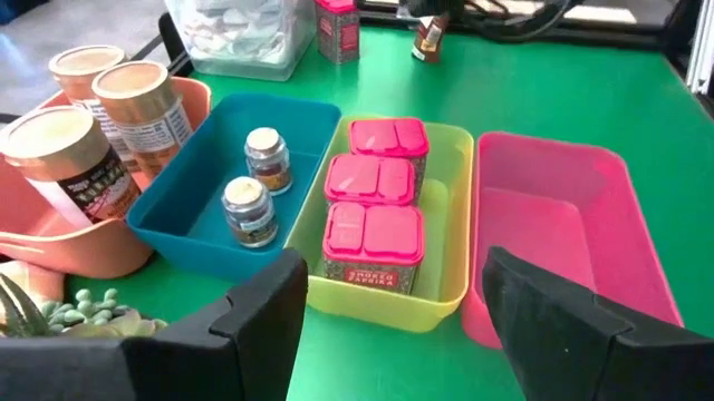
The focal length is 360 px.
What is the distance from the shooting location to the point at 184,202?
326 millimetres

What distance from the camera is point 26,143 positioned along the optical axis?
0.801 ft

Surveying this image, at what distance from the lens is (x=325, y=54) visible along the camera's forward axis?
1.853 feet

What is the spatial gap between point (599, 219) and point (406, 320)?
0.207 m

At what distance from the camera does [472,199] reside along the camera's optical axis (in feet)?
0.947

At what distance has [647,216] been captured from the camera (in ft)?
1.198

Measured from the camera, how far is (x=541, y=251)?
0.333m

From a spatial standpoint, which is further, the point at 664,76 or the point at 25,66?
the point at 25,66

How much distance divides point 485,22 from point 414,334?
1.816 ft

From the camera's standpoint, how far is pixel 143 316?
9.01 inches

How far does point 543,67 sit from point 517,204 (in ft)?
1.042

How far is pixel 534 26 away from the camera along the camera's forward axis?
0.602 meters

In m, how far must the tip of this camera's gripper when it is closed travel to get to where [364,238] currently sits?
0.130

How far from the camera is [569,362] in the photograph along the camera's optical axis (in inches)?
2.67

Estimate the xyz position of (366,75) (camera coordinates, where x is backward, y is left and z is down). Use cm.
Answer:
(-53.6, -0.9, -19.5)

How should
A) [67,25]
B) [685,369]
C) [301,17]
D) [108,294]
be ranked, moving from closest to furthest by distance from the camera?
[685,369] < [108,294] < [301,17] < [67,25]

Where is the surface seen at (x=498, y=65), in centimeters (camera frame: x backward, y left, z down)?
(-56.4, -21.6, -22.2)

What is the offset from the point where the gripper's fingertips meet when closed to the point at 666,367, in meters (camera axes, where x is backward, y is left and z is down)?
(0.061, -0.031, 0.003)

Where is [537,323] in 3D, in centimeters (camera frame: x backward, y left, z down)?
(-7.7, -3.8, 2.5)

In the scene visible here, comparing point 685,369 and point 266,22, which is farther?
point 266,22

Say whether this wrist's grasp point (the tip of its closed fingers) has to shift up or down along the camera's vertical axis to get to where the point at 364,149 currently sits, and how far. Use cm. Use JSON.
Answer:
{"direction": "up", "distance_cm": 6.5}

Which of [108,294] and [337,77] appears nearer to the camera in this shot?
[108,294]

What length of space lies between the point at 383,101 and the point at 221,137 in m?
0.223

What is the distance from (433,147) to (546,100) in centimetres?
24.9

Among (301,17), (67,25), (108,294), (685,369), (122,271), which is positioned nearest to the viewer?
(685,369)

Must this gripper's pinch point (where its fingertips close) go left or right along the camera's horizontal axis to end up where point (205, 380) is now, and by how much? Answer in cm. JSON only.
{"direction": "left", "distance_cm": 3.1}

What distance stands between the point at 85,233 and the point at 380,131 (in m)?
0.229
